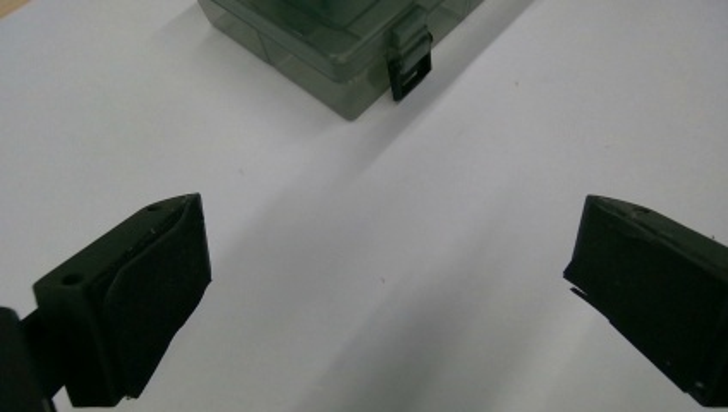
Depth of the spot at (352, 78) from the viewer?
1. 103 mm
2. 162 mm
3. 254 mm
4. 397 mm
2.
Tell me if the spot at (11, 242) is farther away than the spot at (133, 368).
1. Yes
2. No
1.
Is it the spot at (395, 270) or the spot at (81, 45) that's farther from the camera?
1. the spot at (395, 270)
2. the spot at (81, 45)
2.
What is the distance between the spot at (81, 45) and the spot at (352, 78), measured point to point?
1. 98 mm
2. 826 mm
3. 200 mm
4. 406 mm
3.
How far off is the spot at (660, 109) from whoever took this picture?
1. 182 mm
2. 45 mm
3. 91 mm
1.
distance the spot at (133, 368) and the spot at (270, 148)
1. 89 mm
2. 220 mm
3. 56 mm
4. 140 mm
4.
I want to know how far the spot at (660, 109) is from the spot at (11, 242).
1. 325 mm
2. 180 mm
1.
Estimate how far from the lens the spot at (270, 148) is.
1. 192 mm
2. 93 mm
1.
